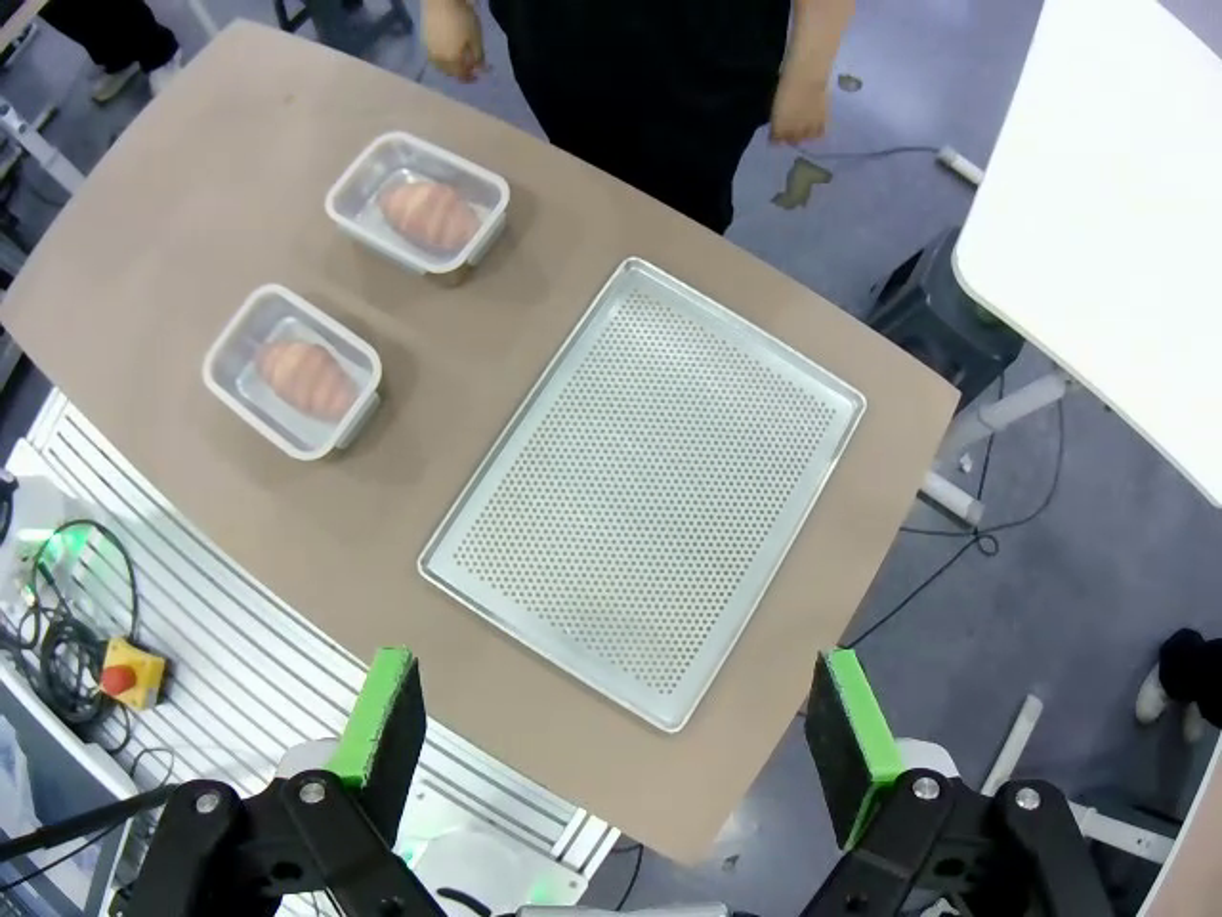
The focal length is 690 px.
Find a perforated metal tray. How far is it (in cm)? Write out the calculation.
Location: (640, 488)
Edges: (543, 655), (753, 324)
Apparent span = sqrt((753 - 543)^2 + (655 - 324)^2) = 392 px
True span ≈ 40.9 cm
Depth = focal length * true span / apparent span = 690 * 40.9 / 392 = 72.0 cm
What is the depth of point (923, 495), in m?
1.596
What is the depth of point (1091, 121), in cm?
83.0
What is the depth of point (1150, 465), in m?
1.659
